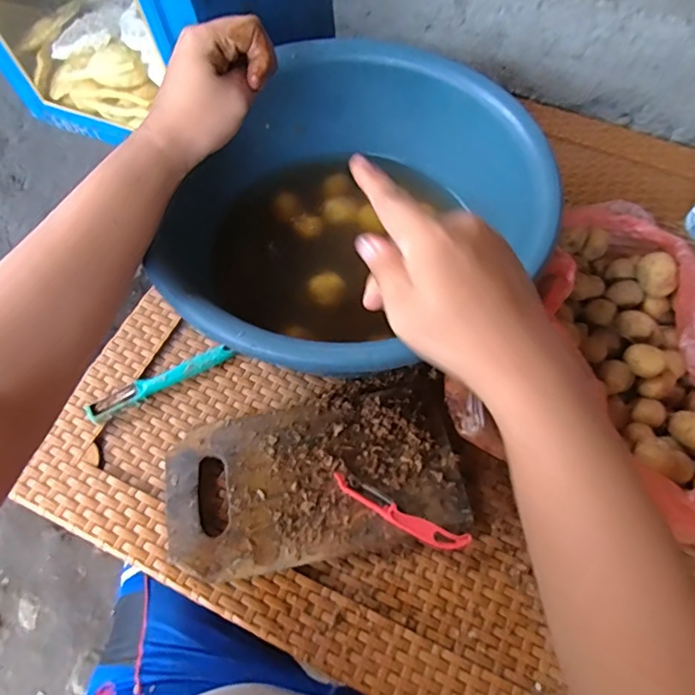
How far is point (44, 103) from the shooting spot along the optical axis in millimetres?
844

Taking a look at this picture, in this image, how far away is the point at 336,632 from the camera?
0.456 meters

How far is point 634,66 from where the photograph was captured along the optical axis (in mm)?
721

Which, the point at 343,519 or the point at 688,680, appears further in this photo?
the point at 343,519

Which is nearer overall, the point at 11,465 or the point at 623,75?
the point at 11,465

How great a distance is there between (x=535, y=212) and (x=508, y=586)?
347mm

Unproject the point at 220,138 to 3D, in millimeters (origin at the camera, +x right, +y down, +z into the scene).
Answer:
(-103, -170, 421)

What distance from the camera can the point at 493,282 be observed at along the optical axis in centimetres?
28.0

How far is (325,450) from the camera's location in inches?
20.52

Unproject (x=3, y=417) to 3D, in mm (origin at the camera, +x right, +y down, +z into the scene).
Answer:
(-221, 45, 333)

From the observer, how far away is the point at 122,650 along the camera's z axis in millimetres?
574

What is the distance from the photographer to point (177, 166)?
411 mm

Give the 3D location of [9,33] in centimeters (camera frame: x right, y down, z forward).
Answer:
(-54.4, -50.5, 83.3)

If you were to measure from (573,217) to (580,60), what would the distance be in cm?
32.6

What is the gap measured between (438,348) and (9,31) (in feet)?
3.101

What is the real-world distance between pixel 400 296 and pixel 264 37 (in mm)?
256

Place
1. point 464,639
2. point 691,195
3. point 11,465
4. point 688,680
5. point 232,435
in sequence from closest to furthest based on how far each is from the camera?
point 688,680
point 11,465
point 464,639
point 232,435
point 691,195

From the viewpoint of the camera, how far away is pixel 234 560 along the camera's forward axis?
471 millimetres

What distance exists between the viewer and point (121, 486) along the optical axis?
0.524 m

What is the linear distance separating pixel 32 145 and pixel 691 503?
1.352m

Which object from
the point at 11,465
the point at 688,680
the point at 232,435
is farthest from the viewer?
the point at 232,435

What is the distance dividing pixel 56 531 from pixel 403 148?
1.144m

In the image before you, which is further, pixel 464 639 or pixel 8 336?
pixel 464 639
